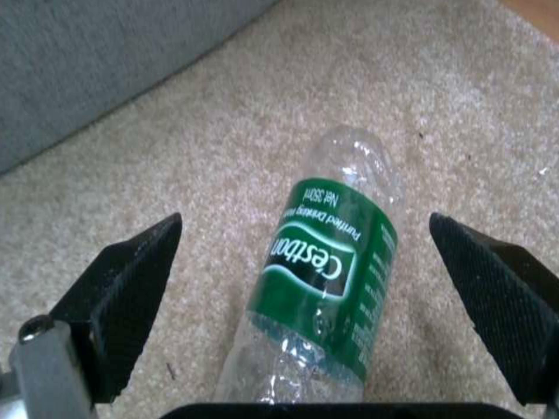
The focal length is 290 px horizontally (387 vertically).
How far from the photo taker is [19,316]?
17.6 centimetres

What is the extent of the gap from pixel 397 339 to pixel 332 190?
9.4 centimetres

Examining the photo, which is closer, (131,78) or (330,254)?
(330,254)

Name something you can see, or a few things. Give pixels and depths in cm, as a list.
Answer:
- green label (332, 273): 14.5 cm

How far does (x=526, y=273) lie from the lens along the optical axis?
0.276ft

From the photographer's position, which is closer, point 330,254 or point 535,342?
point 535,342

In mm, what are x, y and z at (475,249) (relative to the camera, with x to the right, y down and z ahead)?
(68, 10, 99)

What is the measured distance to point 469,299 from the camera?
0.10 metres

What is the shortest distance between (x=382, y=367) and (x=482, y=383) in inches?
2.57

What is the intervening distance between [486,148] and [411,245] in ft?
0.38

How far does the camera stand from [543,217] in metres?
0.24

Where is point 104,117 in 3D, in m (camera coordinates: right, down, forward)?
(-0.148, -0.059, 0.241)

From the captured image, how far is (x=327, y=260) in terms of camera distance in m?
0.15

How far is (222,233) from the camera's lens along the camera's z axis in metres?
0.21

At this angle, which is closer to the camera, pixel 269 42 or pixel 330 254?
pixel 330 254

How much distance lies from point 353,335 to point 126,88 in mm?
229

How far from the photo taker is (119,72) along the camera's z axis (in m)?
0.23

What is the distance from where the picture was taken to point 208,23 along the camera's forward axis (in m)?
0.26
